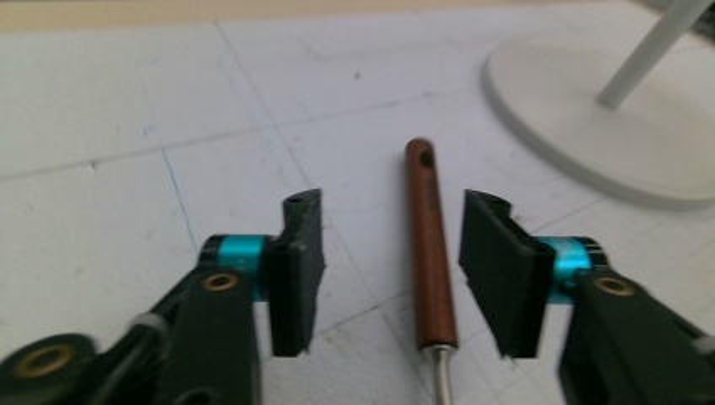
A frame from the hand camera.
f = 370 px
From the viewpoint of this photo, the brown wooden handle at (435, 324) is 0.15m away.
